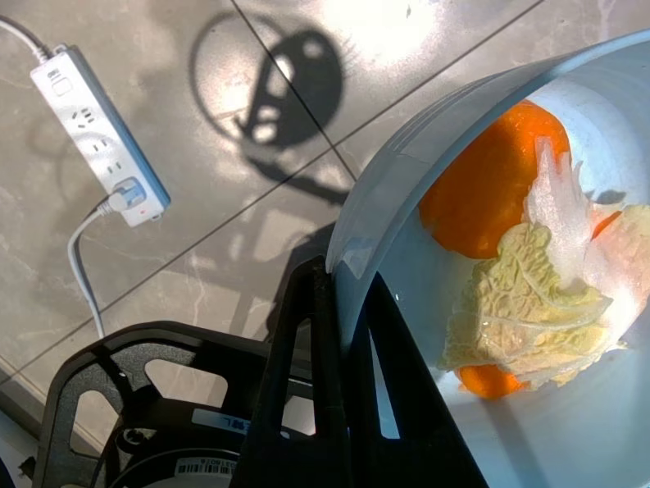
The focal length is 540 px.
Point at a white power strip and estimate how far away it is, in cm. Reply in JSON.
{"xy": [63, 79], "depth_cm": 59.6}
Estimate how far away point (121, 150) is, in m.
0.632
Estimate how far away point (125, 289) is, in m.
0.752
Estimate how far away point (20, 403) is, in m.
0.858
